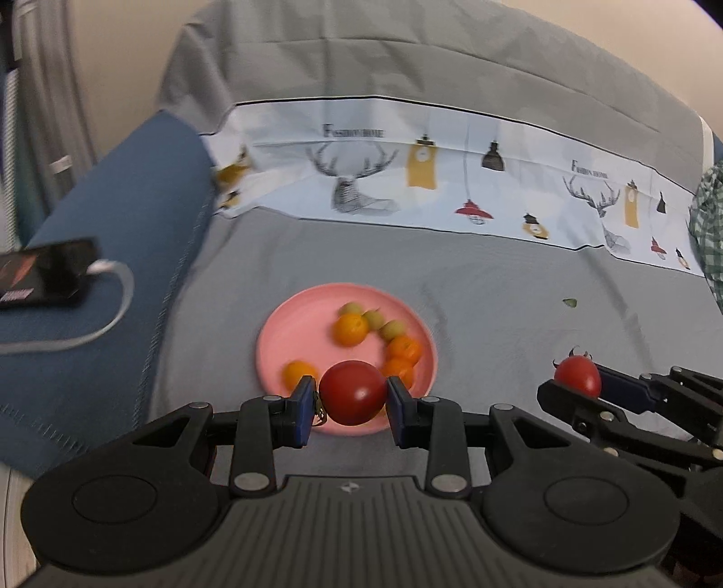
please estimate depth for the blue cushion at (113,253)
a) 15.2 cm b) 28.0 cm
b)
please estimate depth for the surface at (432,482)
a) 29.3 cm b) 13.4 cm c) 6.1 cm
c)
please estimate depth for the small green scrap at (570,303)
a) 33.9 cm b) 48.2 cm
b)
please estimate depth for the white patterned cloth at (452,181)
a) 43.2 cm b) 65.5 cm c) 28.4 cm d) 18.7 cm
b)
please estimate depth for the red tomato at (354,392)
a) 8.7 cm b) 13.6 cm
b)
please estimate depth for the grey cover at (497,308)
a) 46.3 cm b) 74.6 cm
a)
